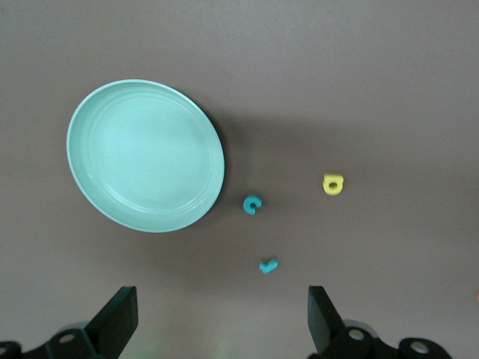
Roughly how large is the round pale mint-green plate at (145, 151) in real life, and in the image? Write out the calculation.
Physical span ≈ 19.6 cm
Opposite edges: (86, 97), (204, 214)
Apparent span = √((204 - 86)² + (214 - 97)²) = 166 px
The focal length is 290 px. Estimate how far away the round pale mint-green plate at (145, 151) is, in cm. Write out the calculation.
Distance = focal length · physical span / apparent span = 290 · 19.6 / 166 = 34.2 cm
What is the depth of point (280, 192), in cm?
39.0
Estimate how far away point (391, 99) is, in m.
0.34
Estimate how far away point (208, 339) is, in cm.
50.9
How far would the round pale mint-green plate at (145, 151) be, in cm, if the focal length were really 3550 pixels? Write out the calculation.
Distance = focal length · physical span / apparent span = 3550 · 19.6 / 166 = 419.2 cm
